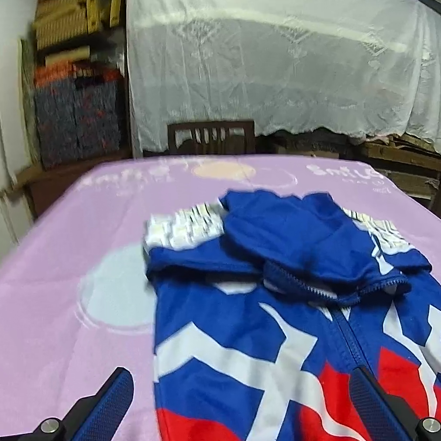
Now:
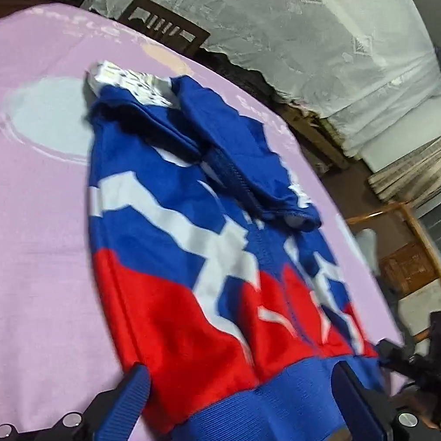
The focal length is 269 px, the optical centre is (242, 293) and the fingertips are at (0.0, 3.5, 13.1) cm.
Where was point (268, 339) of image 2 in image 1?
out of view
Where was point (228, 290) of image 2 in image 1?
[290, 414]
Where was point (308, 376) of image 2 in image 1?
out of view
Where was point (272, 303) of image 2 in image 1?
[347, 413]
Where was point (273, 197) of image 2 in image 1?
[348, 278]
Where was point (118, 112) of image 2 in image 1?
[166, 272]
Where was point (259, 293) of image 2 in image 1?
[320, 410]
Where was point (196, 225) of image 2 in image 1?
[254, 358]
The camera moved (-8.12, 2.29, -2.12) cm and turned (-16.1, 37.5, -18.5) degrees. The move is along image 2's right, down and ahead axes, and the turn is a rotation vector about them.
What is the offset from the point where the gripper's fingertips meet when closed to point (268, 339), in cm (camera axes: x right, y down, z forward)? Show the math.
Same point in image 1: out of view, so can't triangulate
Depth ≈ 15.6 cm
Right of the camera = (x - centre x) × depth / focal length = (268 - 242) × 15.6 / 269 = 1.5 cm
Down from the camera = (y - centre y) × depth / focal length = (339 - 293) × 15.6 / 269 = 2.7 cm
Offset = (right, down, depth) - fingertips = (1.5, 2.7, 15.6) - (0.0, 3.5, 13.1) = (1.5, -0.8, 2.5) cm
Would closing now pinch that exact spot? no
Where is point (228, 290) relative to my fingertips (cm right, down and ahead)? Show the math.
Same point in image 1: (290, 414)
Lens distortion: large, but it mostly cancels out here
With the camera's turn undone = (290, 414) rotated by (16.1, -37.5, 18.5) degrees = (75, 320)
Disparity in x = 75 - 228 = -153 px
Pixels from centre = 75 - 242 = -167 px
Depth = (focal length × move right - pixels from centre × move ahead) / disparity = (269 × (-8.12) - (-167) × (-2.12)) / (-153) = (-2184.28 - 354.04) / (-153) = -2538.32 / (-153) = 16.6 cm
Right of the camera = (x - centre x) × depth / focal length = (228 - 242) × 16.6 / 269 = -0.9 cm
Down from the camera = (y - centre y) × depth / focal length = (290 - 293) × 16.6 / 269 = -0.2 cm
Offset = (right, down, depth) - fingertips = (-0.9, -0.2, 16.6) - (0.0, 3.5, 13.1) = (-0.9, -3.7, 3.5) cm
Would closing now pinch that exact spot? no
